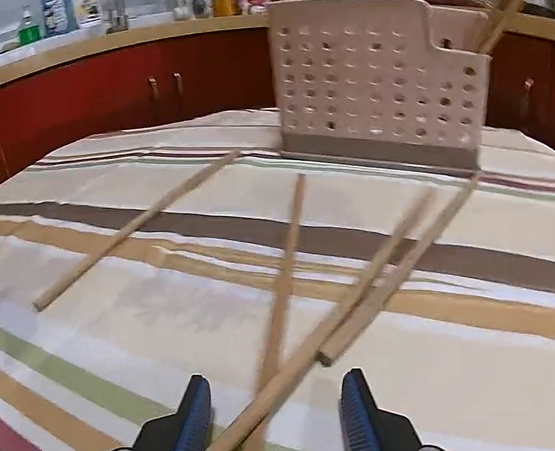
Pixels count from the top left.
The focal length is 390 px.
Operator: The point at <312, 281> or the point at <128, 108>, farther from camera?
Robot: The point at <128, 108>.
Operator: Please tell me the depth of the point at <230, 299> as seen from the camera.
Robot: 18.1cm.
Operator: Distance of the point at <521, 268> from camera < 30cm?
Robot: Yes.
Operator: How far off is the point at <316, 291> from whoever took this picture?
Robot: 18.1cm.
